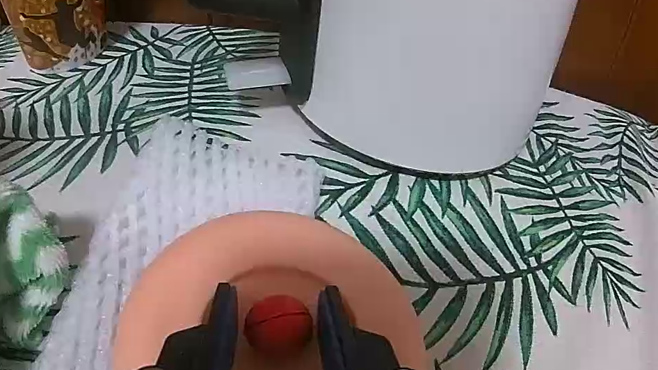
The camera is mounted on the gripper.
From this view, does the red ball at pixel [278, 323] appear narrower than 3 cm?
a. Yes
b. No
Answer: a
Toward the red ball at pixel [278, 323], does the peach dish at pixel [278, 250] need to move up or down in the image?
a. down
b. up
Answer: a
